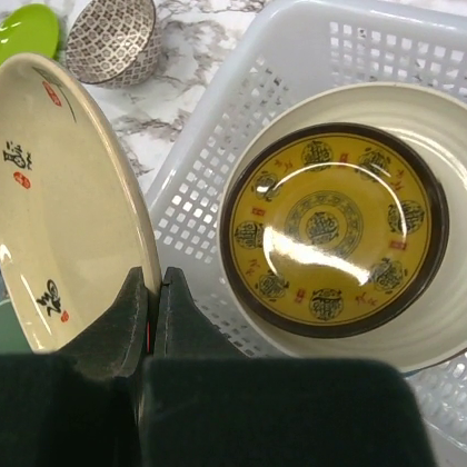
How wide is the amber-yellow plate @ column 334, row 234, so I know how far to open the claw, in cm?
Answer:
It measures about 14.8 cm.
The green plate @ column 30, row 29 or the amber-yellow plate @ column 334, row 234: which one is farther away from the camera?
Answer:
The green plate is further.
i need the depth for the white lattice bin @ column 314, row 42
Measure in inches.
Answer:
Its depth is about 13.0 in.
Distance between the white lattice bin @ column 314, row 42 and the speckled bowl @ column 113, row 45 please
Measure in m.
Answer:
Close to 0.268 m.
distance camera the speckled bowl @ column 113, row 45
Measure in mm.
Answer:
It's 516 mm away.
